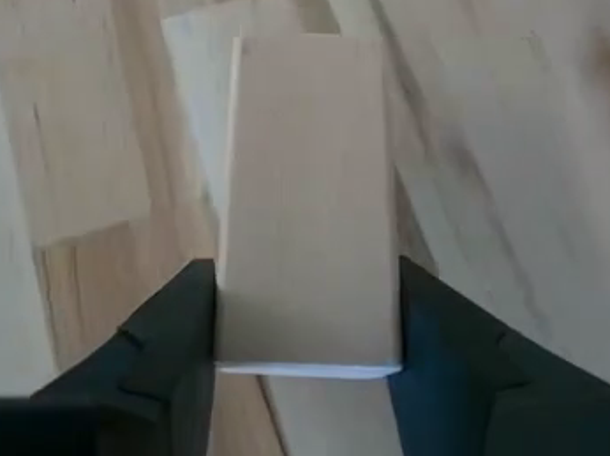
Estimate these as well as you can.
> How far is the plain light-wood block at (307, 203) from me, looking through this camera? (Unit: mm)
approximately 95 mm
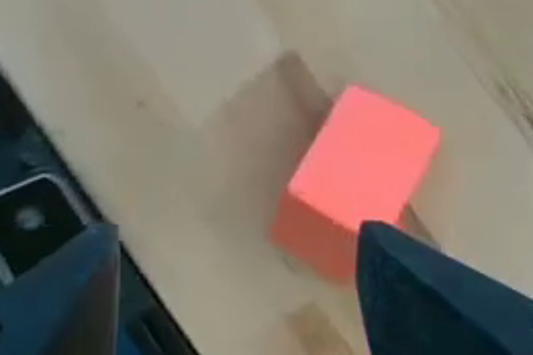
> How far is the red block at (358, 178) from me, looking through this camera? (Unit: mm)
approximately 182 mm
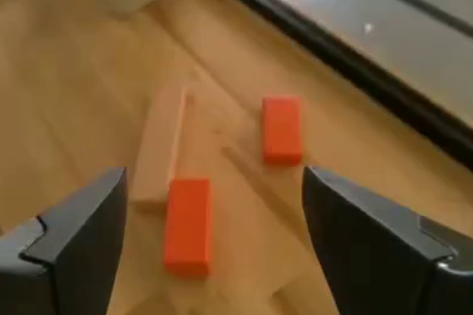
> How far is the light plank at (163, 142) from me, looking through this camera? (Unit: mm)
approximately 330 mm
